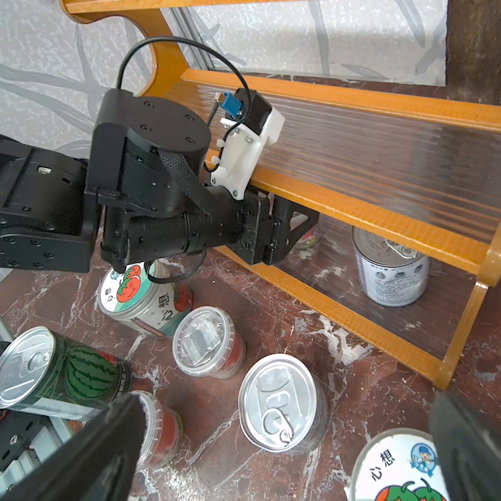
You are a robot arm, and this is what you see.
If I want the jaws centered on the tomato-lid jar at (x=397, y=468) vertically in the wrist view, how far up or down do I go? Answer in a sentence.
The vertical component of the tomato-lid jar at (x=397, y=468)'s offset from the gripper axis, in the wrist image, is 13.8 centimetres down.
Compute the lateral displacement of the tomato-lid jar at (x=397, y=468) from the center of the fingertips. Answer in a sentence.
Measured left/right from the fingertips, the tomato-lid jar at (x=397, y=468) sits 7.5 centimetres right.
Distance the end effector must still advance to come level with the tomato-lid jar at (x=397, y=468)? Answer in a sentence.
Counting only the direction the gripper points, the tomato-lid jar at (x=397, y=468) is ahead of the jaw tips by 5.6 centimetres.
